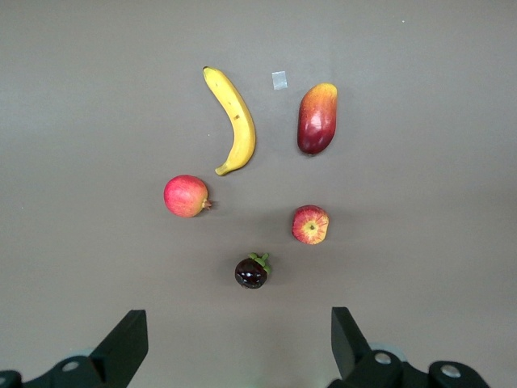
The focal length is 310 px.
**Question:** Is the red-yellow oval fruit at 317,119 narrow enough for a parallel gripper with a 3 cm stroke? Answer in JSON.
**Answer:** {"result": false}

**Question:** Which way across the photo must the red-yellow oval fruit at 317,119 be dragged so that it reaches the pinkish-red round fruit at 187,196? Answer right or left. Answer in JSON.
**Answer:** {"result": "left"}

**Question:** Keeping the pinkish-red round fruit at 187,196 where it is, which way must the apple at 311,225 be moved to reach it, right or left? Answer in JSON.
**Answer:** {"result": "left"}

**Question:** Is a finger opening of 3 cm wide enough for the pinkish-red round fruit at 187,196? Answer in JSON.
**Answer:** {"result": false}

